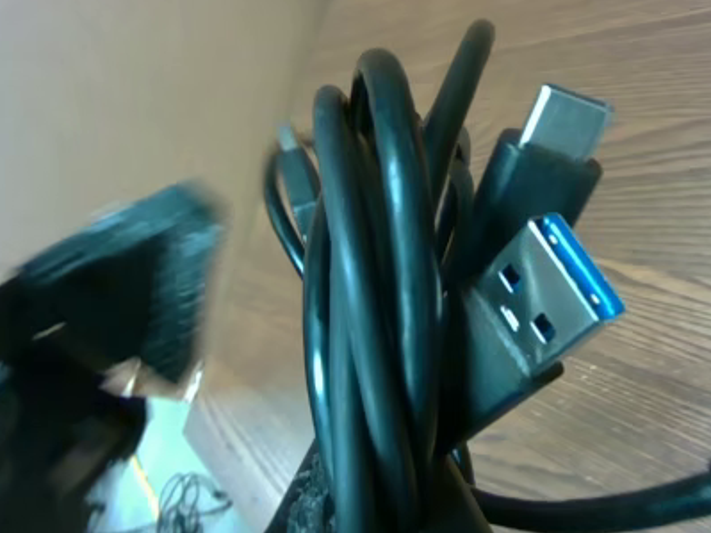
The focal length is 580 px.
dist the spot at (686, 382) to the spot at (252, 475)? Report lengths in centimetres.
The distance of the spot at (686, 382) from the spot at (252, 475) is about 58.9 cm.
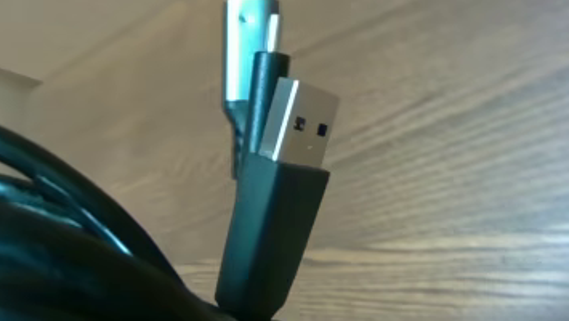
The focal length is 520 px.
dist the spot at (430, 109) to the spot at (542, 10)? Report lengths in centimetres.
The distance of the spot at (430, 109) from the spot at (542, 10) is about 10.9 cm.
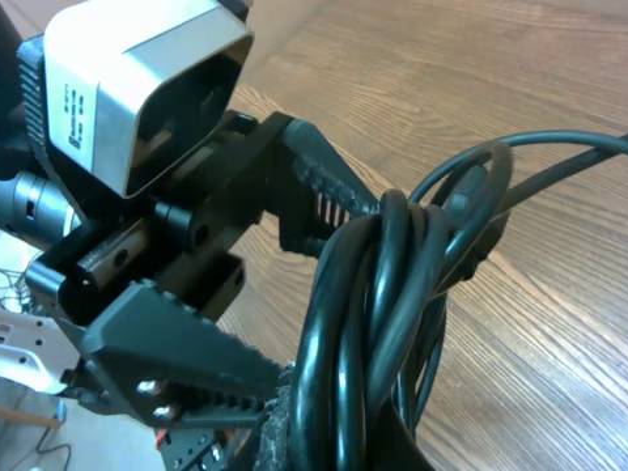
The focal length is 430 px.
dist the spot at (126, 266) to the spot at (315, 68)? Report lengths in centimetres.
The distance of the spot at (126, 266) from the spot at (315, 68) is about 78.6 cm.
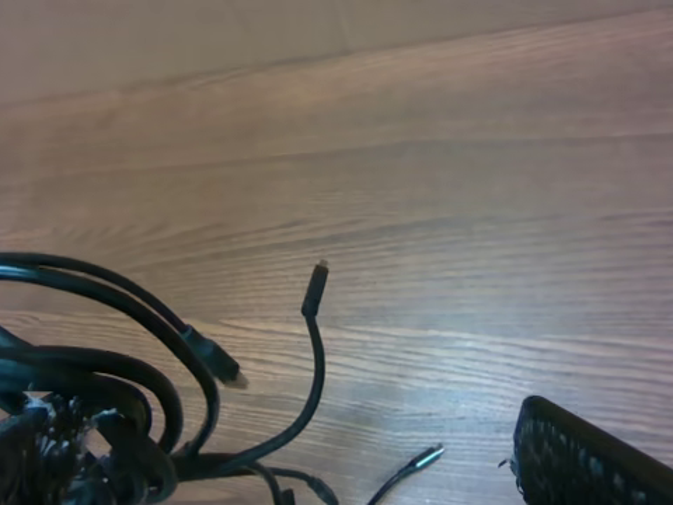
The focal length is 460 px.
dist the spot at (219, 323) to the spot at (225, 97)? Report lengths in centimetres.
The distance of the spot at (219, 323) from the spot at (225, 97) is about 33.4 cm.
